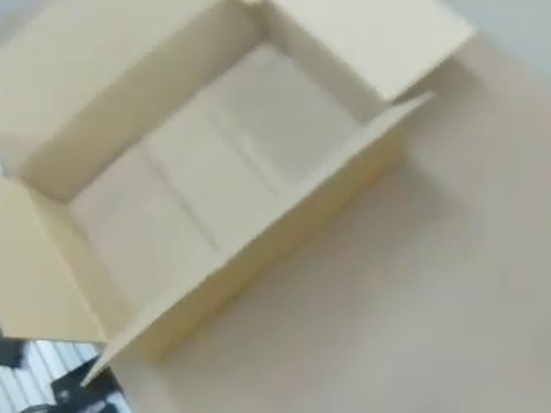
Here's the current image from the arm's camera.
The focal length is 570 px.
- how far away is the surface at 182,147 from the camera in this shot
Report lengths in centimeters. Roughly is fine.
- 70 centimeters
- Which one is more in the foreground, the surface at 176,189 or the surface at 239,274?
- the surface at 239,274
- Looking at this photo, what's the depth of the surface at 396,151 in centimeters? Roughly is fine.
- 60 centimeters
- How far away from the viewer does the surface at 285,113 sit in centimeters? Roughly is fine.
- 68 centimeters
- Distance of the surface at 209,388 from the lens in centimeters? Roughly is fine.
- 58 centimeters
